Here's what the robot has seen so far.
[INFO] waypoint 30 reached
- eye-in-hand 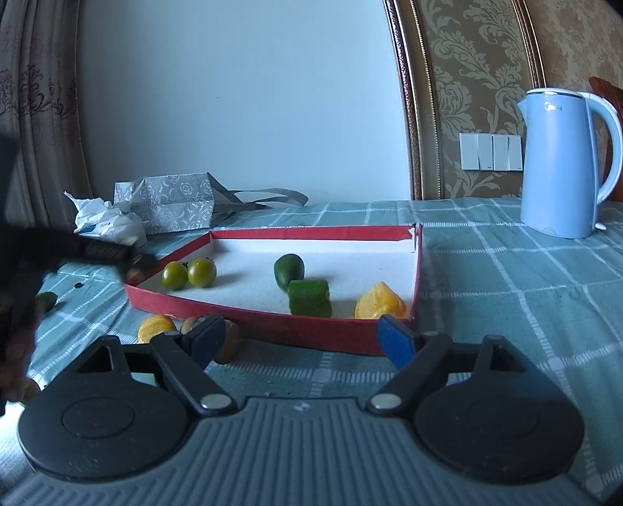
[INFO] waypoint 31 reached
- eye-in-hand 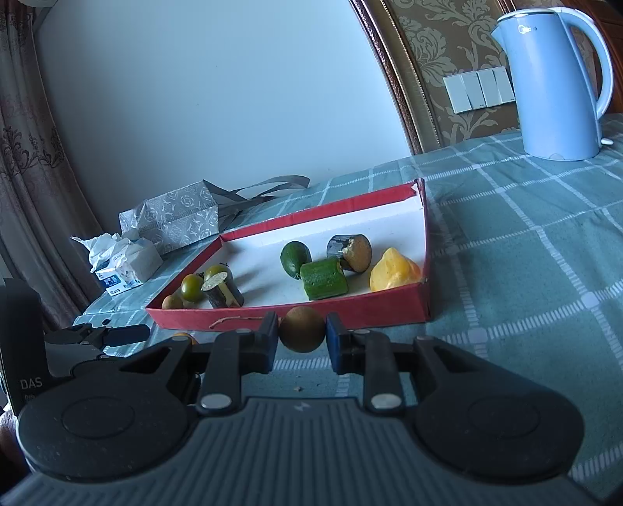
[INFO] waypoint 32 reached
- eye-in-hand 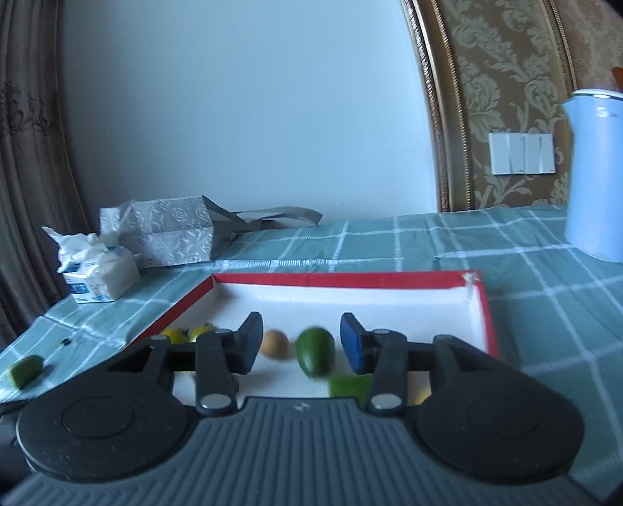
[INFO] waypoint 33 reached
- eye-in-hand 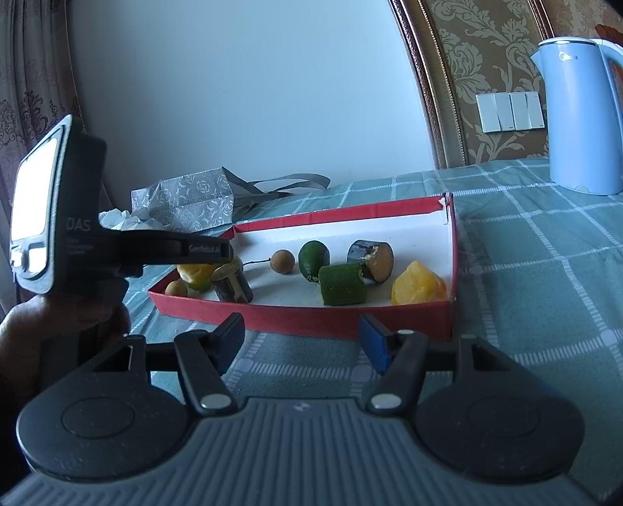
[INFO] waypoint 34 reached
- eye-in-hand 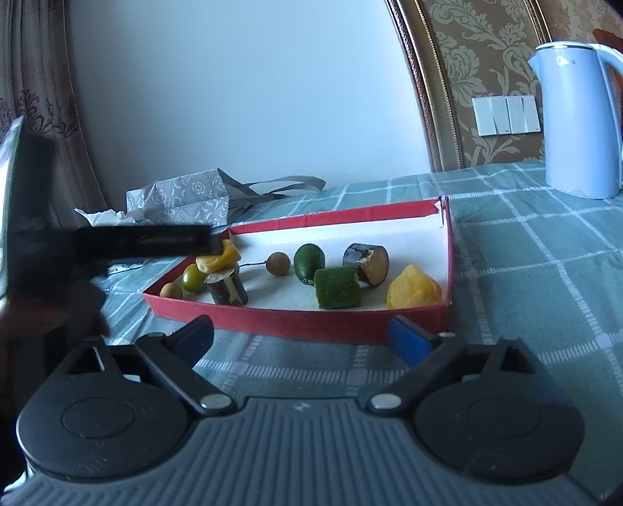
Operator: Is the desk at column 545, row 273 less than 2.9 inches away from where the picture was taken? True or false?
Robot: false
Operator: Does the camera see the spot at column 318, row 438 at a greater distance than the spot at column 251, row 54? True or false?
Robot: false
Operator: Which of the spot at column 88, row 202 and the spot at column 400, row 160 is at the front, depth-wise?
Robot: spot at column 400, row 160
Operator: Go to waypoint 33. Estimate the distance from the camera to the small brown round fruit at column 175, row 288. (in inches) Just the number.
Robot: 12.0
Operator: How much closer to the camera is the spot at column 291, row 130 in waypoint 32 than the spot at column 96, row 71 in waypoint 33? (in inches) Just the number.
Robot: 6.4
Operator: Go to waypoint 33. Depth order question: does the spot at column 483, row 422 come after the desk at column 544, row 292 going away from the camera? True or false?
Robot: false
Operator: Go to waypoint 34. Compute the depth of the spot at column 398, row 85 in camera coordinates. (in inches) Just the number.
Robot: 23.8
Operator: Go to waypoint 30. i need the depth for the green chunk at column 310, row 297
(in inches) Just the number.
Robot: 9.5
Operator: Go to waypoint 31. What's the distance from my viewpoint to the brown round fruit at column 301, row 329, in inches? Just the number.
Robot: 4.8
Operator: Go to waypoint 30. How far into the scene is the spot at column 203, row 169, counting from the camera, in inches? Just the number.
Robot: 34.1
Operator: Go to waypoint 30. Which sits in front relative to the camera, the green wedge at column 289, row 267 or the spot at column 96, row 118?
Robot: green wedge at column 289, row 267
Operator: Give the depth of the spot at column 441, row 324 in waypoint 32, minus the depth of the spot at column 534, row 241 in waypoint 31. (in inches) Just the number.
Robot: 1.8
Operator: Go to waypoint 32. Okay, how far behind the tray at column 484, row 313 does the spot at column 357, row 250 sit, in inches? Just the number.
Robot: 9.2
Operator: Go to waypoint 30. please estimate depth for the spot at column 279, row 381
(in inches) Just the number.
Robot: 7.4
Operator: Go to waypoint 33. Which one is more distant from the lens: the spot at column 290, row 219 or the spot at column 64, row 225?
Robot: spot at column 290, row 219
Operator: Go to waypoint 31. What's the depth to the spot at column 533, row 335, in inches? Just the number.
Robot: 5.0
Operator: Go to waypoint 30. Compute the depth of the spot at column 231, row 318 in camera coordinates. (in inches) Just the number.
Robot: 8.9
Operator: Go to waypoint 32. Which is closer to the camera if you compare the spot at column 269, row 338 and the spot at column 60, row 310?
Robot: spot at column 269, row 338
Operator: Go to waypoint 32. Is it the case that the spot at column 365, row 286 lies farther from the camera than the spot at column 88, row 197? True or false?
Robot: false
